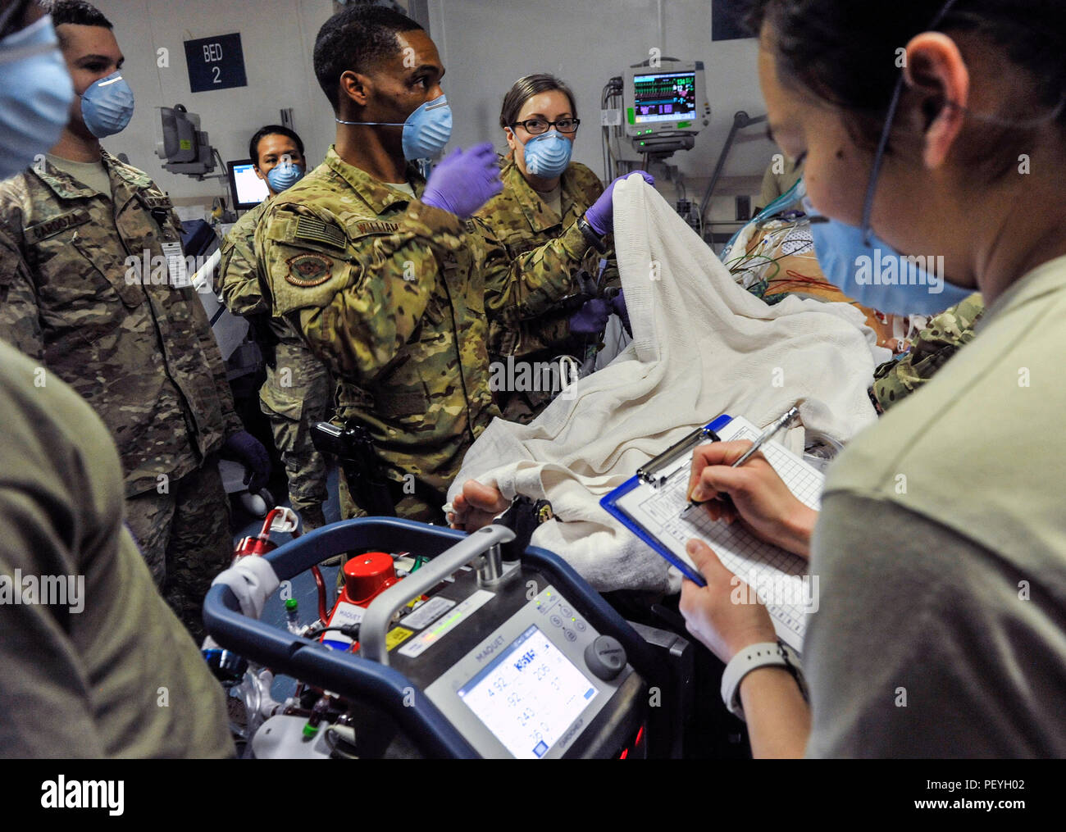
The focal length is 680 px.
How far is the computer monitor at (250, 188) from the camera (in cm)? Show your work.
Edge pixels: (242, 160), (251, 209)
Physical size ≈ 30.3 cm
Size in pixels = √((251 − 242)² + (209 − 160)²) = 50 px
Depth = focal length × physical size / size in pixels = 680 × 30.3 / 50 = 412.1 cm
